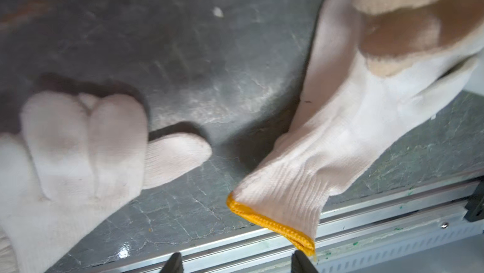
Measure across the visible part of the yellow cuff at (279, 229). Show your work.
True size ≈ 7.2 cm
Opposite edges: (226, 198), (314, 250)
Apparent size = √((314 - 226)² + (250 - 198)²) = 102 px
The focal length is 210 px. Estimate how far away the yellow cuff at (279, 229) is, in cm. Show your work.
Distance from the camera = focal length × true size / apparent size = 210 × 7.2 / 102 = 14.8 cm
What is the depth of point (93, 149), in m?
0.127
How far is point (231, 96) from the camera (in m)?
0.140
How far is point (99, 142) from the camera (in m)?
0.125
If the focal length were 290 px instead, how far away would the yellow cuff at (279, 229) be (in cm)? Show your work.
Distance from the camera = focal length × true size / apparent size = 290 × 7.2 / 102 = 20.5 cm
